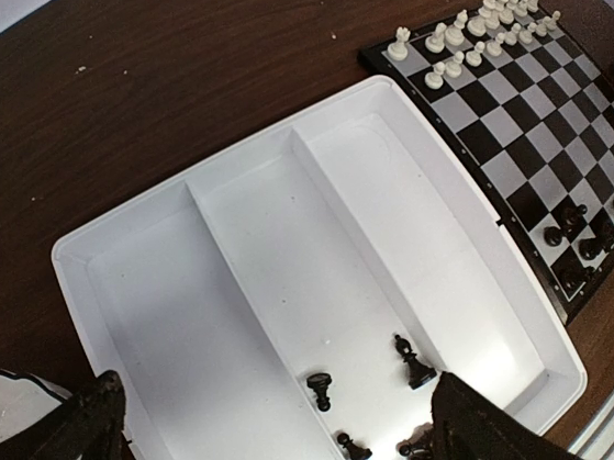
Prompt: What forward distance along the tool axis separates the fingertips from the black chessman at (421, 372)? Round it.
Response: 3 inches

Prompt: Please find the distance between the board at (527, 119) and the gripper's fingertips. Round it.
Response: 12 inches

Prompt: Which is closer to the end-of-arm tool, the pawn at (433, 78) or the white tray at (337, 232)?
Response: the white tray

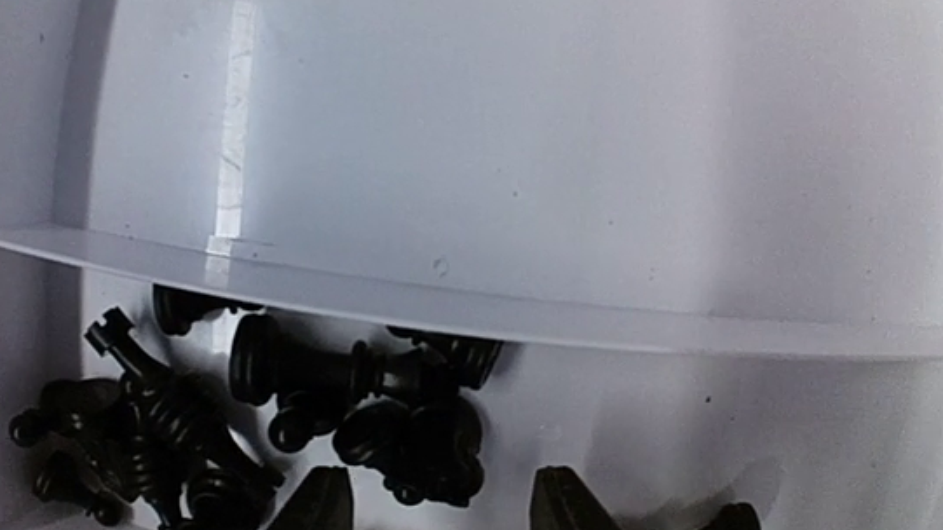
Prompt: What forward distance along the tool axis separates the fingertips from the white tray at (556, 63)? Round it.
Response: 2 inches

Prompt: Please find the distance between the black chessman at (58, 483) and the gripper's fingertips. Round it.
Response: 4 inches

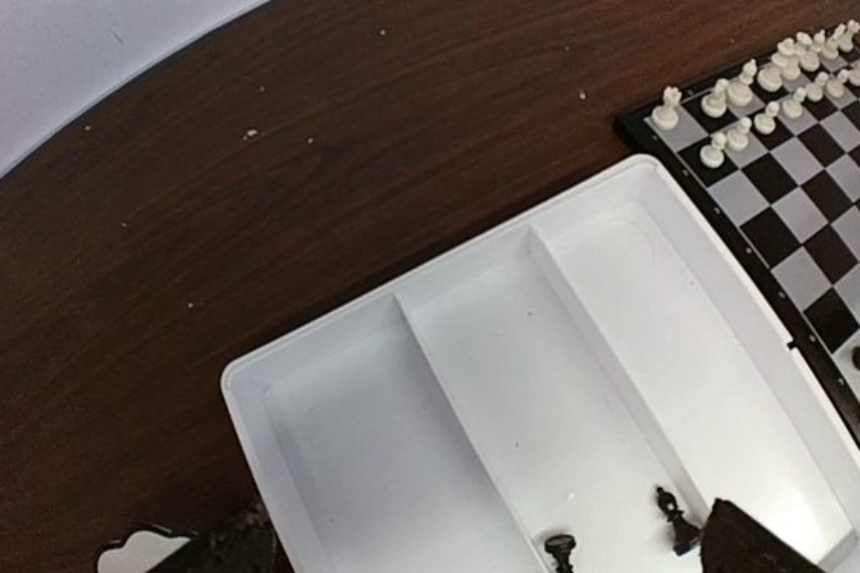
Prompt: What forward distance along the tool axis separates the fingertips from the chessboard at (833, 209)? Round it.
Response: 9 inches

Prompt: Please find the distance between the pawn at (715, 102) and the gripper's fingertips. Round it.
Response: 13 inches

